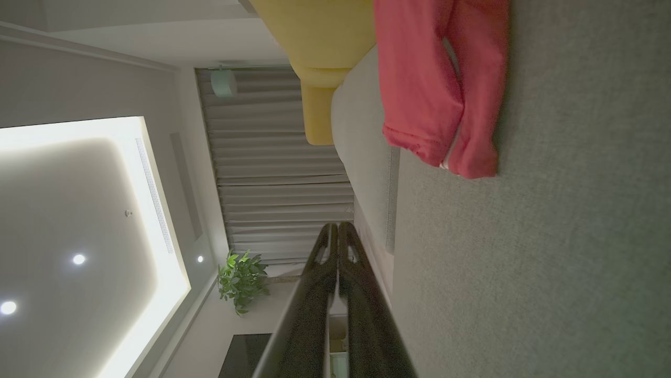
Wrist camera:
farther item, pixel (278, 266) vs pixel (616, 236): pixel (278, 266)
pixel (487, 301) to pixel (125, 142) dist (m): 3.36
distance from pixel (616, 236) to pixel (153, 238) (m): 3.72
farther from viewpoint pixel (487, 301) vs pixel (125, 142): pixel (125, 142)
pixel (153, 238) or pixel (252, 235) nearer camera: pixel (153, 238)
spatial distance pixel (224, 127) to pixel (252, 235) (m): 1.66
